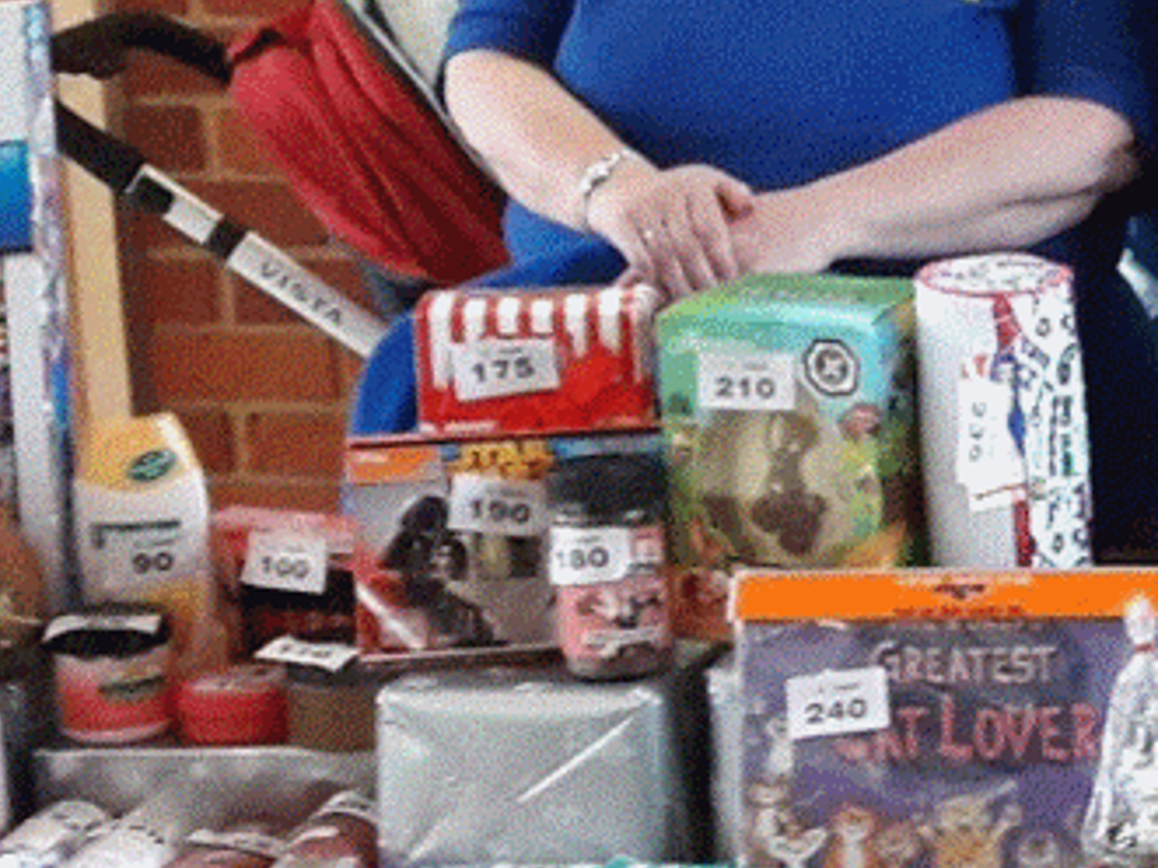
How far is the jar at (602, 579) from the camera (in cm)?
249.4
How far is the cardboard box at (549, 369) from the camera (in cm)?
258.0
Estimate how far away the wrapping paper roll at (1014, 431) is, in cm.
248.4
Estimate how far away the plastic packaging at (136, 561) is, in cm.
275.3
